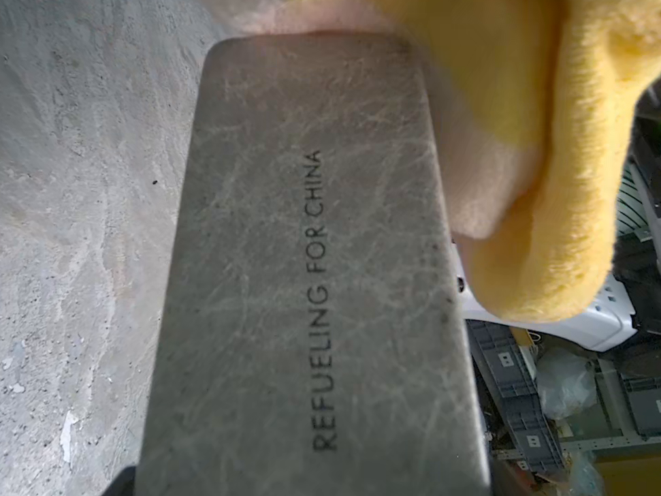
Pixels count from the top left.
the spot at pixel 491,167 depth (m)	0.12
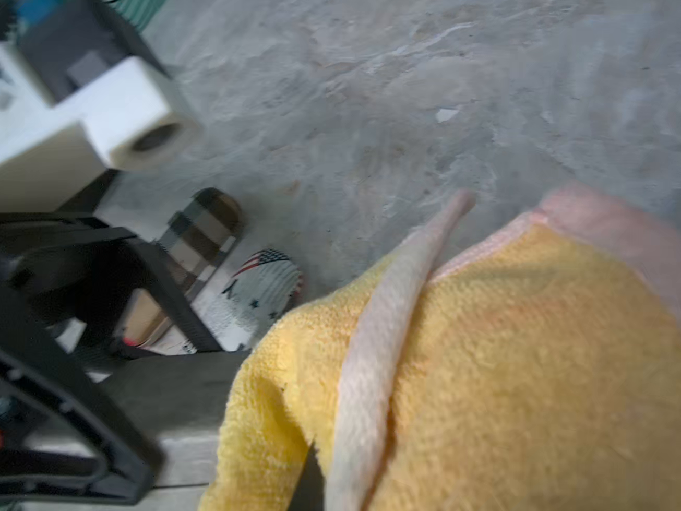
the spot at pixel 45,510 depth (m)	0.11
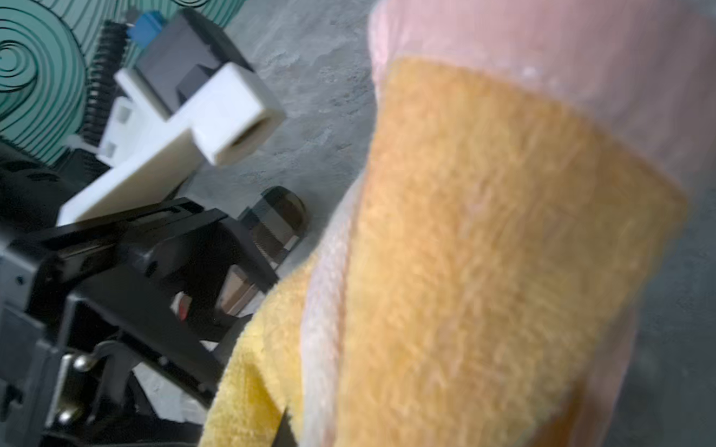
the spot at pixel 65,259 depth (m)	0.12
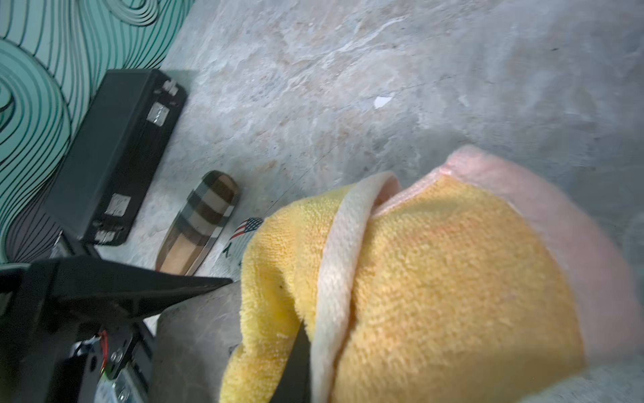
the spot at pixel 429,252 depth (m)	0.07
